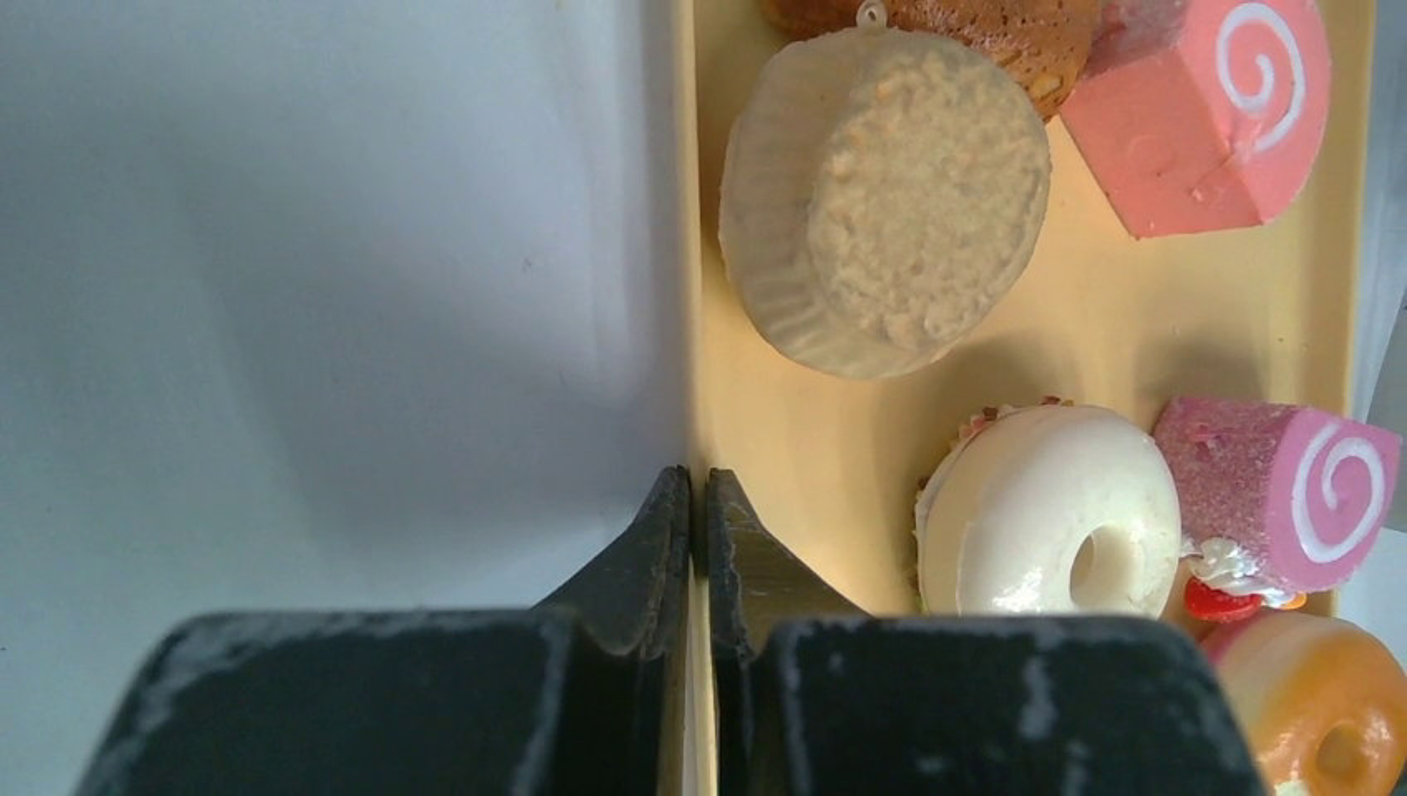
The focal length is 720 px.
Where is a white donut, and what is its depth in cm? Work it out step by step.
Position in the image: (1047, 514)
Edge pixels: (916, 508), (1178, 512)
Size in pixels = √((1178 - 916)² + (512 - 508)²) = 262 px
Actual size ≈ 5.5 cm
Depth = focal length · actual size / size in pixels = 720 · 5.5 / 262 = 15.1 cm
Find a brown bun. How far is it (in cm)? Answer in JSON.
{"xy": [1032, 33], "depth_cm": 14.2}
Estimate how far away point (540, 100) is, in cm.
13.5
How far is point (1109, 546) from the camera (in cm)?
15.2
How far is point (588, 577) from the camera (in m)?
0.090
